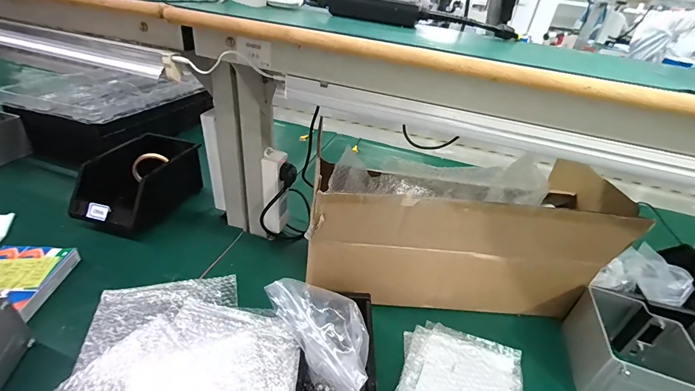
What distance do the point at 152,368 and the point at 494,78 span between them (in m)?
0.549

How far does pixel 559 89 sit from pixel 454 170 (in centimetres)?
27.6

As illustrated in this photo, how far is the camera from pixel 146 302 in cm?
55.3

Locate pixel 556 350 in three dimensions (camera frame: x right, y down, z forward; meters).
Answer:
(0.366, 0.271, 0.585)

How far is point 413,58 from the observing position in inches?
13.31

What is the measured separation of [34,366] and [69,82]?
0.924 metres

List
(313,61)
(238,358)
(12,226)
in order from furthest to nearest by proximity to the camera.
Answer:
(12,226)
(238,358)
(313,61)

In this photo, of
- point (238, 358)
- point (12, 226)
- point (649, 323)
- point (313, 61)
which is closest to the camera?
point (313, 61)

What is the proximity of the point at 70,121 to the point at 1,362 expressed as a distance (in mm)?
664

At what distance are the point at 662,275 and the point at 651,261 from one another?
3.1 cm

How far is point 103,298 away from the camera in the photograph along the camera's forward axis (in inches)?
21.58

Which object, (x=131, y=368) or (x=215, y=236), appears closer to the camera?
(x=131, y=368)

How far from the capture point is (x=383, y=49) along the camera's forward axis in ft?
1.126

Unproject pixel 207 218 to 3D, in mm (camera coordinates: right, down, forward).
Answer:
(-318, 53, 762)

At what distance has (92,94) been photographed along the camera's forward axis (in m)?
0.996

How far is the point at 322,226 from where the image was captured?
0.482 metres

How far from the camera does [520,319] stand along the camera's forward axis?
2.058 feet

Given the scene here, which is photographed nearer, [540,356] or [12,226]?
[540,356]

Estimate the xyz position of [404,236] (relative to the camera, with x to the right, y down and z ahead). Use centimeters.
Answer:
(8.6, 6.2, 50.6)

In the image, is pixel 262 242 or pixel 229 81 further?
pixel 262 242

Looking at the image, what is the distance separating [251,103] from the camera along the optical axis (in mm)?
574

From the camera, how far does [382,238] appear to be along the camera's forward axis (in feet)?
1.675

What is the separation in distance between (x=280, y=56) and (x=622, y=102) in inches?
14.33
